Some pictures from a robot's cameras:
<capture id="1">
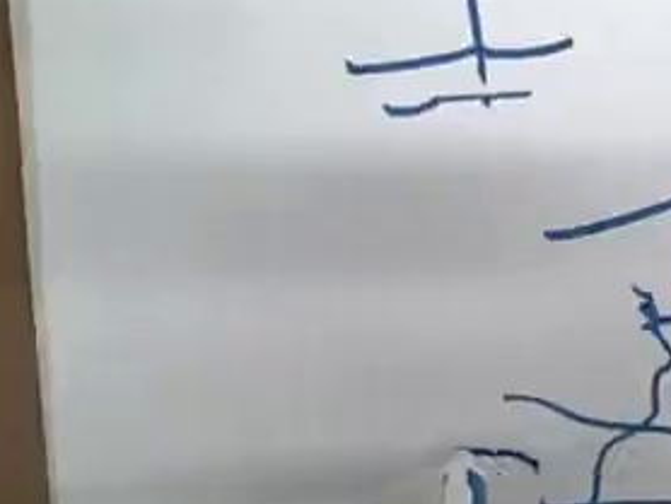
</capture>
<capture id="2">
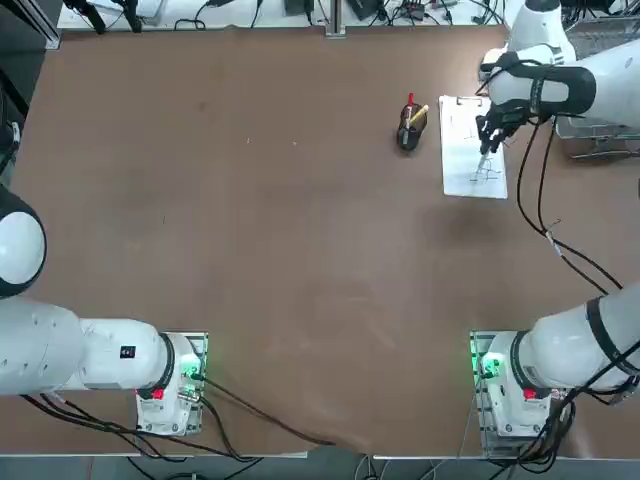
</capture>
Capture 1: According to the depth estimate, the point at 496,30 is 24 centimetres from the camera.
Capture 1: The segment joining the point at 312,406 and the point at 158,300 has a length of 5 centimetres.
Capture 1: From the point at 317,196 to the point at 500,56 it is 6 centimetres.
